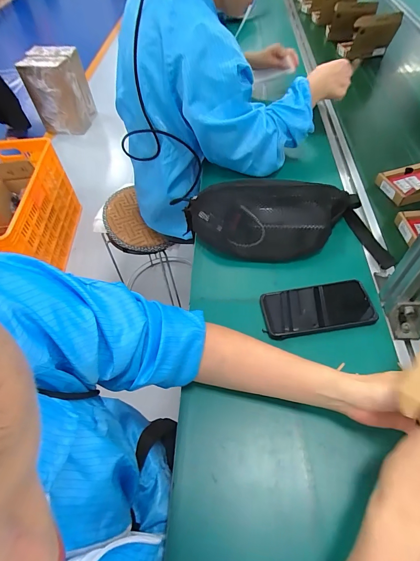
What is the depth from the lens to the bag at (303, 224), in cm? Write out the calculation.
Edges: (186, 221), (370, 232)
True span across the view ≈ 32.0 cm
Span in pixels = sqrt((370 - 186)^2 + (232 - 221)^2) = 184 px
Focal length ≈ 310 px
Depth = focal length * true span / span in pixels = 310 * 32.0 / 184 = 53.9 cm
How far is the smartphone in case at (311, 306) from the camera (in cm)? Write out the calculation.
Edges: (263, 319), (371, 301)
True span across the view ≈ 16.3 cm
Span in pixels = sqrt((371 - 263)^2 + (319 - 301)^2) = 109 px
Depth = focal length * true span / span in pixels = 310 * 16.3 / 109 = 46.4 cm
